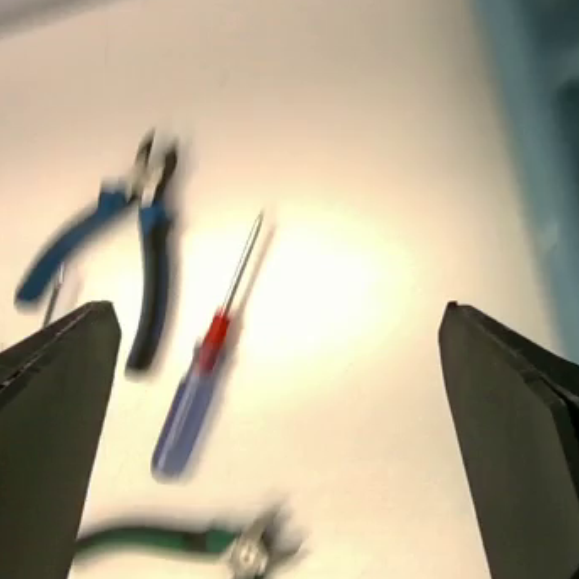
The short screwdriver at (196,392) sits 0.25 metres from the gripper's fingertips.
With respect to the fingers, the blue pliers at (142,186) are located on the left.
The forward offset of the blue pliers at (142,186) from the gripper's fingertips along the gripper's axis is 0.22 metres.
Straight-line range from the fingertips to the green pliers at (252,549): 0.27 metres.
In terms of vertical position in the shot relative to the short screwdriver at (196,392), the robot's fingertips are further up.
